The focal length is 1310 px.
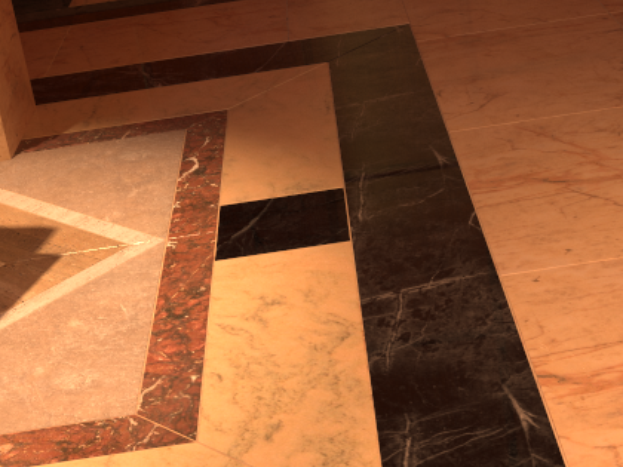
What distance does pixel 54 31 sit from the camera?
12.9ft

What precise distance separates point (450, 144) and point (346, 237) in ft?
1.42

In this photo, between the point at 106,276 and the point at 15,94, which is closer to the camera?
the point at 106,276

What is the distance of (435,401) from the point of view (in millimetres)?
1836

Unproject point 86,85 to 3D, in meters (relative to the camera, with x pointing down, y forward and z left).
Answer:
(-0.38, 3.39, 0.58)

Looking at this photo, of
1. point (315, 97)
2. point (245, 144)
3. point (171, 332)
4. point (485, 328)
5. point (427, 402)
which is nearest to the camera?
point (427, 402)

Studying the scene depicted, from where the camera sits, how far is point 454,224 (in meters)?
2.33

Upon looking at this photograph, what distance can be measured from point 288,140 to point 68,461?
114 centimetres

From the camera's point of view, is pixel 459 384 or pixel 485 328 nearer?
pixel 459 384

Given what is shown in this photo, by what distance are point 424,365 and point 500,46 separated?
1450 millimetres

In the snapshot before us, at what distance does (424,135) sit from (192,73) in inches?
33.5

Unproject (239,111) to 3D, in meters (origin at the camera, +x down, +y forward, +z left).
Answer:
(-0.28, 3.03, 0.17)

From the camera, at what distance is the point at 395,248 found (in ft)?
7.47

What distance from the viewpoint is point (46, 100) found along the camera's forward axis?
3.32 metres

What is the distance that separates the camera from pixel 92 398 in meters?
1.98

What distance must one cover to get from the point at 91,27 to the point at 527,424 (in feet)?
8.22

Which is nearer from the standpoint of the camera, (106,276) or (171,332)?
(171,332)

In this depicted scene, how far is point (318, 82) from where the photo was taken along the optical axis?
3141 millimetres

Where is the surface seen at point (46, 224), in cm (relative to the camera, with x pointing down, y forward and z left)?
(-2, 260, 52)

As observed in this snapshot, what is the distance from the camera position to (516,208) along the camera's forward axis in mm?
2348

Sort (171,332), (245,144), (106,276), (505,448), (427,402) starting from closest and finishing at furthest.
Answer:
1. (505,448)
2. (427,402)
3. (171,332)
4. (106,276)
5. (245,144)

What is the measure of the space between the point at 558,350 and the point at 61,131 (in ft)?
5.15

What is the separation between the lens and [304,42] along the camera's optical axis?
3453 millimetres
